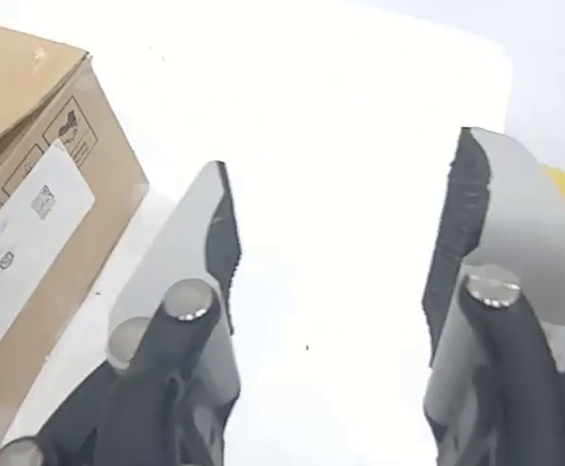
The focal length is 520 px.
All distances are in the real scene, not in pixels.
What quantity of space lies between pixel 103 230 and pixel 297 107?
0.212m

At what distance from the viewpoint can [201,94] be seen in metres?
0.519

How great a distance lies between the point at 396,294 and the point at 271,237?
0.116 m

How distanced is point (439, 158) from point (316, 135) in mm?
120

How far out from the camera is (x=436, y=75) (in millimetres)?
518

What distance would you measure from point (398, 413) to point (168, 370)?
341 millimetres

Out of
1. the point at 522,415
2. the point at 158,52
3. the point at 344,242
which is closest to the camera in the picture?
the point at 522,415

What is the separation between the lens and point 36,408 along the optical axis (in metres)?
0.400

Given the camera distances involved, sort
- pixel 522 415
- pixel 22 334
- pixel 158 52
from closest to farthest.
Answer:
pixel 522 415 < pixel 22 334 < pixel 158 52

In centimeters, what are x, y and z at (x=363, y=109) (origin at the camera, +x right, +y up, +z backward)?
(7.5, 12.1, -50.4)

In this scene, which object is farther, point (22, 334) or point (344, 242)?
point (344, 242)

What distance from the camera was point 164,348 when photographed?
8.5 centimetres

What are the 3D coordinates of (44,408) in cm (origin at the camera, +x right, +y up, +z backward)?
(-17.0, -12.5, -39.9)

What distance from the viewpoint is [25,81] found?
31.3 centimetres

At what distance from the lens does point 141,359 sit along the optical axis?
0.084 metres

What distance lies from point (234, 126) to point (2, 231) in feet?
0.773

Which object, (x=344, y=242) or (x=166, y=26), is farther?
(x=166, y=26)

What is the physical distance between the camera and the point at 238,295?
1.418ft

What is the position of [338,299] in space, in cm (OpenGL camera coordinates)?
(4.2, -5.6, -42.6)

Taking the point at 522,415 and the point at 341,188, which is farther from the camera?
the point at 341,188

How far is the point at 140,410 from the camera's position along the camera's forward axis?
7.6 cm

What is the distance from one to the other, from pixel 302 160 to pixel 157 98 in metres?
0.161

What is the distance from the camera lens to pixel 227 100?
514 millimetres
